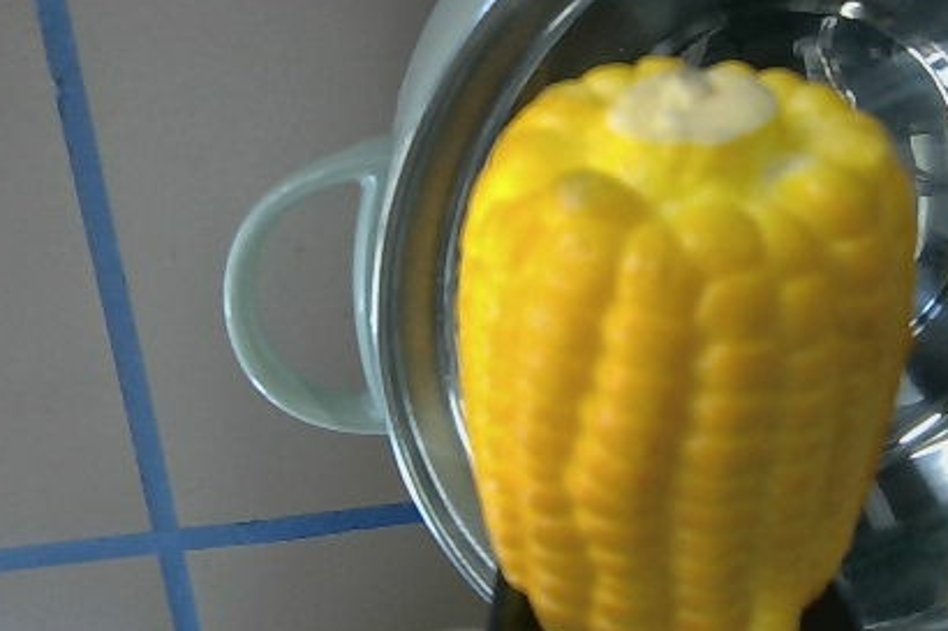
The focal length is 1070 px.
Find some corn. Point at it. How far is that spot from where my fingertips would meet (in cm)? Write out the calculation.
Where the fingertips would meet: pixel (653, 584), depth ≈ 16.0 cm
Corn: pixel (685, 287), depth ≈ 9.9 cm
Ahead = object depth - fingertip depth = 9.9 - 16.0 = -6.1 cm
Right of the fingertips ≈ -0.2 cm
Down from the fingertips ≈ -5.0 cm
Straight-line distance = sqrt(ahead^2 + right^2 + down^2) = sqrt((-6.1)^2 + (-0.2)^2 + (-5.0)^2) = 7.9 cm
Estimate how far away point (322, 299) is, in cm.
38.5
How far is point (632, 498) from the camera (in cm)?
11.2
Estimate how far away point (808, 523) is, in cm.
12.0
